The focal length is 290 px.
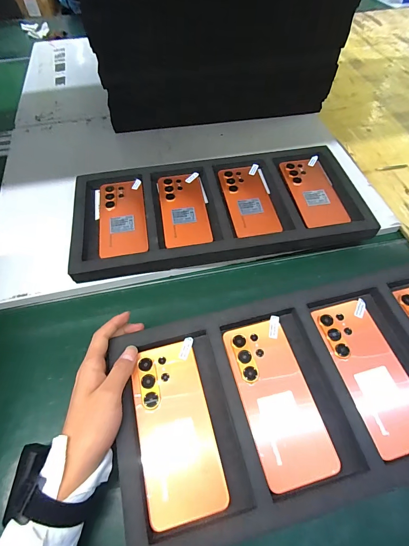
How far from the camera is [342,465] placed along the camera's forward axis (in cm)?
29.9

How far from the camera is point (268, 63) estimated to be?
0.631 meters

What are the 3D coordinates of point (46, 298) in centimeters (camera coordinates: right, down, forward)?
(-23.8, 3.8, 44.2)

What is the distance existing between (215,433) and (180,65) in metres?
0.682

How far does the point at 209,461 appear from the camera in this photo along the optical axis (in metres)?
0.300

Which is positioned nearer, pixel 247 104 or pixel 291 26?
pixel 291 26

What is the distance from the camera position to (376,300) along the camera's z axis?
397 millimetres

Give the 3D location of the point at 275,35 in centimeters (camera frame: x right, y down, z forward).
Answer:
(14.3, -48.0, 59.4)

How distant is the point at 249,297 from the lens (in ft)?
1.477

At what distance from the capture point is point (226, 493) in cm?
28.6

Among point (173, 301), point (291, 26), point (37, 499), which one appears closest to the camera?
point (37, 499)

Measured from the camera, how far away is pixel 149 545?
0.858 ft

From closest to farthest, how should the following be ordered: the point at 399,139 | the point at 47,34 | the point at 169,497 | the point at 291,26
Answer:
the point at 169,497
the point at 291,26
the point at 399,139
the point at 47,34

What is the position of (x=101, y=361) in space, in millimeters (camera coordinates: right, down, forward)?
(-114, 98, 325)

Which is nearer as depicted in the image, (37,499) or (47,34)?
(37,499)

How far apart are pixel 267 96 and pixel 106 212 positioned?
466mm

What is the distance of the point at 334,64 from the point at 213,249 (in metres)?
0.505

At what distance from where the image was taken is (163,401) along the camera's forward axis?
1.079 feet

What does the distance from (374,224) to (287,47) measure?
16.56 inches

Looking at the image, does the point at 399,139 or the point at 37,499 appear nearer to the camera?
the point at 37,499

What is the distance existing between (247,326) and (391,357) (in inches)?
6.85

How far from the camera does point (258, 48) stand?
614 mm

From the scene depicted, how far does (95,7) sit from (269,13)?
32.5cm
